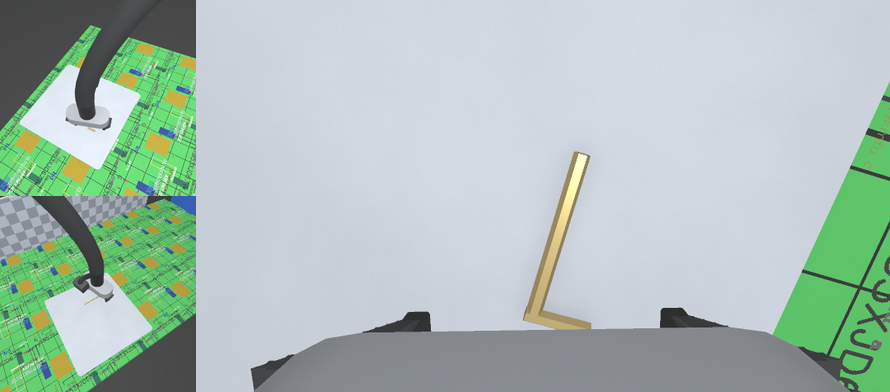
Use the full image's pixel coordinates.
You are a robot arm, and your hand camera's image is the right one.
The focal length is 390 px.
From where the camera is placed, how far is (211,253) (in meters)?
0.129

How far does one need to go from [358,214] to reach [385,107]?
0.036 metres

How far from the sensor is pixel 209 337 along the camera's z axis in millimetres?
134

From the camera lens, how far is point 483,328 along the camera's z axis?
0.134m

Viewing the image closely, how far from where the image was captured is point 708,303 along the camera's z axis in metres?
0.133

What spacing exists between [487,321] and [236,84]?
4.30 inches

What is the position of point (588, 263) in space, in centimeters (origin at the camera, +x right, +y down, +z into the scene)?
(1.6, 2.3, 13.0)

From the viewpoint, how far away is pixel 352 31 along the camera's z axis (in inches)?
4.58

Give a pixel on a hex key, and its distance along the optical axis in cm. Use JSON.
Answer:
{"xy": [554, 251], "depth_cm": 12.4}

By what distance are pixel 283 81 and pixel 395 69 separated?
0.034 m

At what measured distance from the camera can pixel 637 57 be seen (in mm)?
118

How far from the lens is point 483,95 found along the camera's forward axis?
0.120 meters

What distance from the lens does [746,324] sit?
13.5 cm

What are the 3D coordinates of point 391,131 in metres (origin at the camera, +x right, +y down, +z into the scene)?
(-0.048, -0.020, 0.122)

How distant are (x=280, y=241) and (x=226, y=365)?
51 mm
